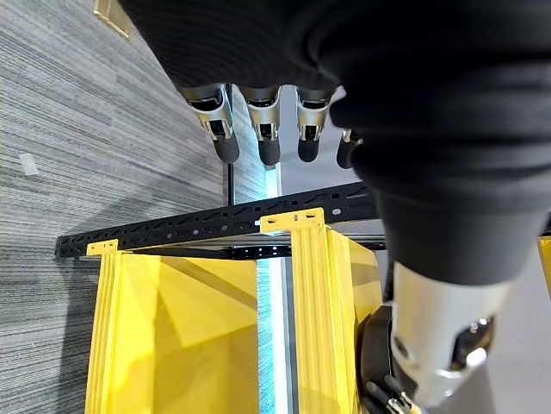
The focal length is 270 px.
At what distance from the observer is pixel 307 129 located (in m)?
0.16

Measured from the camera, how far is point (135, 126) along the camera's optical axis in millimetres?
744

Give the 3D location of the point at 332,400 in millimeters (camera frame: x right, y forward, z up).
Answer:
(53, 280, -183)

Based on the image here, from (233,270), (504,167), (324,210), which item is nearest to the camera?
(504,167)

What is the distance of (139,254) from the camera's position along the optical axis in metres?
0.53

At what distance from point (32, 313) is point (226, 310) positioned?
0.39 metres

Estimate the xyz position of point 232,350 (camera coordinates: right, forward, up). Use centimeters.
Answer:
(-12.9, 71.1, -33.5)

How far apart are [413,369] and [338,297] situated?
231 millimetres

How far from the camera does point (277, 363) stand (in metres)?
1.22

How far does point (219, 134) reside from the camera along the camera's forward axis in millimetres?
148

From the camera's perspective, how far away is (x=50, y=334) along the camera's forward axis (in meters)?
0.54

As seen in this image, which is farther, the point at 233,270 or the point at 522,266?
the point at 233,270

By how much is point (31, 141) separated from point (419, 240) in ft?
2.40

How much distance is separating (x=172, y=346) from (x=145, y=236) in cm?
25.2

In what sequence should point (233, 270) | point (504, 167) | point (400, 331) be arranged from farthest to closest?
point (233, 270) > point (400, 331) > point (504, 167)

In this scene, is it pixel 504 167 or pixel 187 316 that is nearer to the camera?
pixel 504 167

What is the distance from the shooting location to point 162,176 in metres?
0.81

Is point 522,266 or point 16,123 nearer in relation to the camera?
point 522,266

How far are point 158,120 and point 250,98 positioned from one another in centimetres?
80.8

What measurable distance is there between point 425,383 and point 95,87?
844mm

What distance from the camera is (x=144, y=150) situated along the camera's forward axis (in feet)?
2.50

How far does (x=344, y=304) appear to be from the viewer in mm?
332

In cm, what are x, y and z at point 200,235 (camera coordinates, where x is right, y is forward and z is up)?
(-12.0, 40.0, -1.9)
